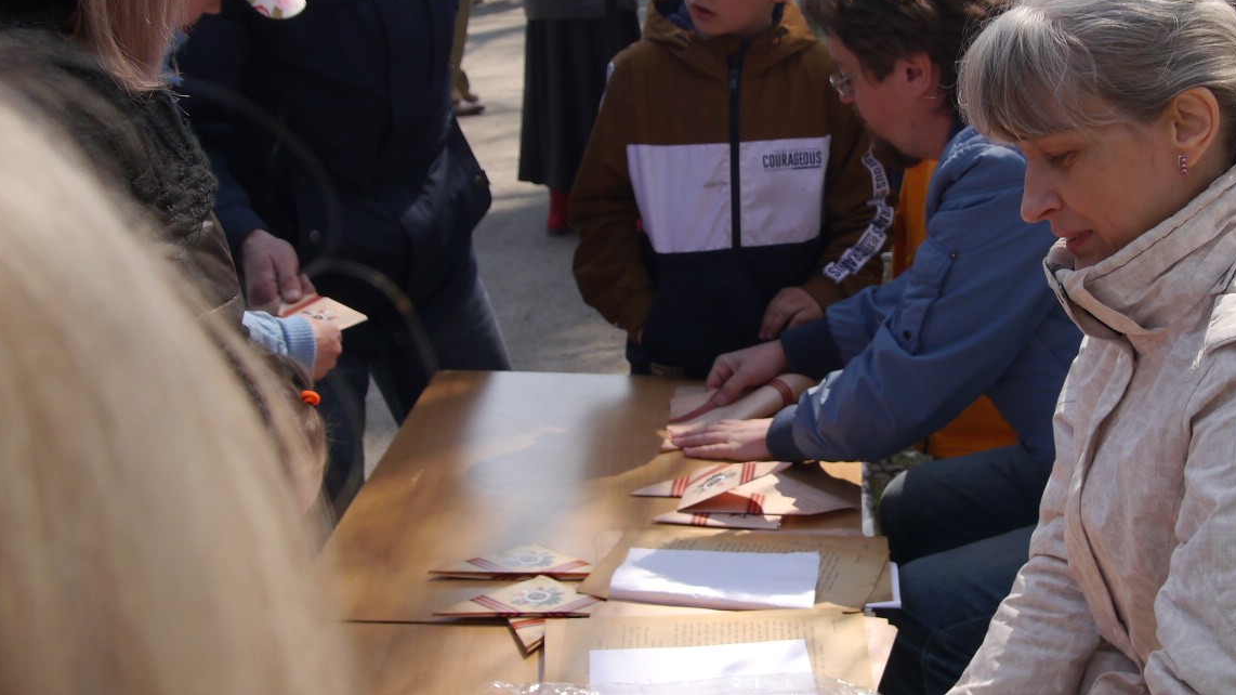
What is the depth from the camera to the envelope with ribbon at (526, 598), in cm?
212.7
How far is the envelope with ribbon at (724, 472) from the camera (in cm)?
252.5
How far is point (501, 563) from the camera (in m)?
2.230
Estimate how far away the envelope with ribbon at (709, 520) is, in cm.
241.2
